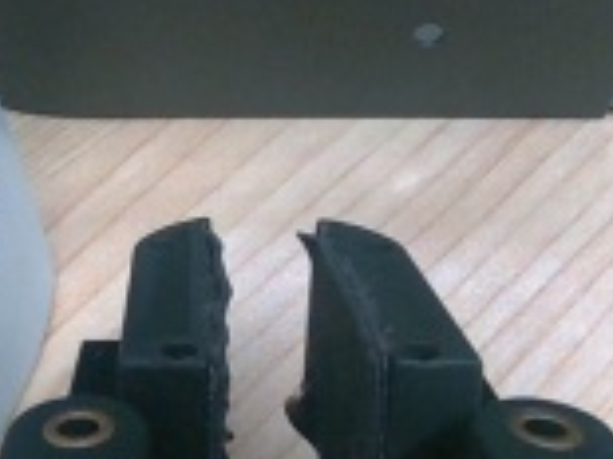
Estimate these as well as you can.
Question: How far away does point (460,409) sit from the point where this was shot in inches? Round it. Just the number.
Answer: 3

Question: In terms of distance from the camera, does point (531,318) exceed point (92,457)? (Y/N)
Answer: Y

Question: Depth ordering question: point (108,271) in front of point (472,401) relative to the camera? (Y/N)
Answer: N

